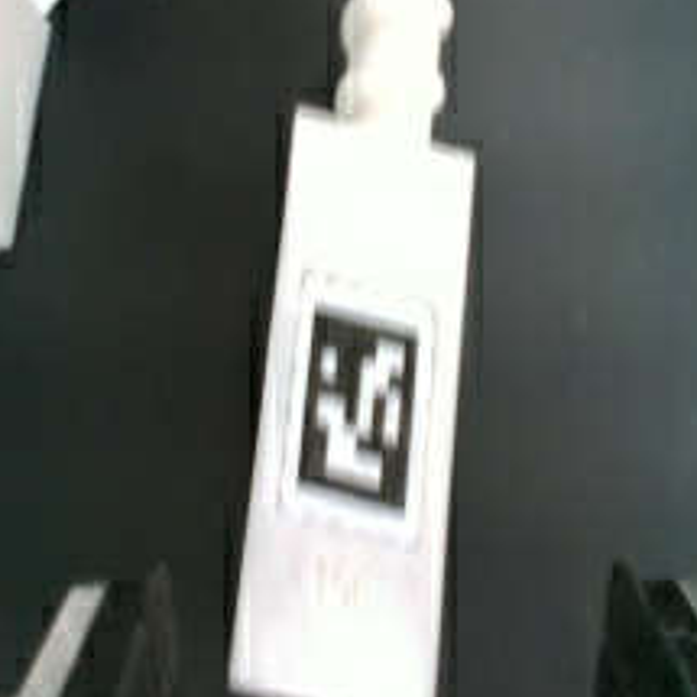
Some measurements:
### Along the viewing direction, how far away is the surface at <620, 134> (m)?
The camera is 0.134m from the surface at <620, 134>.

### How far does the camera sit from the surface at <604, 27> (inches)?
It's about 5.4in away.

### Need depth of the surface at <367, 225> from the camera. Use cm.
About 9.8cm from the camera.

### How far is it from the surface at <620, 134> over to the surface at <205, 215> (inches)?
I'd say 4.3in.

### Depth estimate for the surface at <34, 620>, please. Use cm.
That's 12.4cm.

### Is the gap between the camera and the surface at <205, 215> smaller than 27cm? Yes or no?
Yes

